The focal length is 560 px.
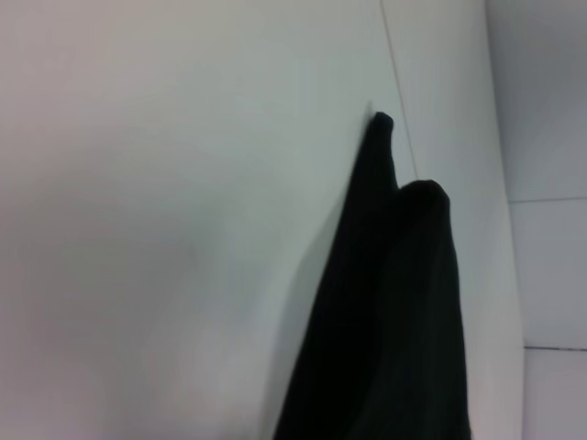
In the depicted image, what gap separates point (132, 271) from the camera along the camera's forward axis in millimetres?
137

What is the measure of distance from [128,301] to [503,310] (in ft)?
2.855

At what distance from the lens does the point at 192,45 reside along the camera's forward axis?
0.542 ft

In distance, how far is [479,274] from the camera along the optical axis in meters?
0.678

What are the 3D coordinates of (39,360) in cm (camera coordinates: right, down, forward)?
(-4.9, 2.7, 11.2)

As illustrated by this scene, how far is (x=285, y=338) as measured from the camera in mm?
211

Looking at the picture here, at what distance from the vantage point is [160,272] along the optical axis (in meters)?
0.147

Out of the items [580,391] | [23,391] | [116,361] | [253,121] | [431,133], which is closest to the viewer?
[23,391]

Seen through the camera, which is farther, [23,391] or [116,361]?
[116,361]

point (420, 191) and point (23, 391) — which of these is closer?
point (23, 391)

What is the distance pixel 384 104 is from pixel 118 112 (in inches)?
9.62

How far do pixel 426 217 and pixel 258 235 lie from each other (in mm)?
140

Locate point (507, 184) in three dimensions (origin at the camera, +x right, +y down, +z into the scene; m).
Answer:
(0.402, -0.071, 1.025)

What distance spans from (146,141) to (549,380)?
4.012 ft

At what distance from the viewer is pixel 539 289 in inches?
44.99

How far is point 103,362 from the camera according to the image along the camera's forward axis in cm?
12.7

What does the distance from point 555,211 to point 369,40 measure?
83.1 cm

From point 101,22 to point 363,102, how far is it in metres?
0.202

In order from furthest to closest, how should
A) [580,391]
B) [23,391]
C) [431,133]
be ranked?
[580,391] → [431,133] → [23,391]

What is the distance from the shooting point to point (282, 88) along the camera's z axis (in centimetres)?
22.1

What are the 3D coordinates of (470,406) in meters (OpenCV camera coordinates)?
(0.189, 0.188, 0.579)

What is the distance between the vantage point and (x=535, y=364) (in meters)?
1.204

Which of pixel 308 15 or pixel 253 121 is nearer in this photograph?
pixel 253 121
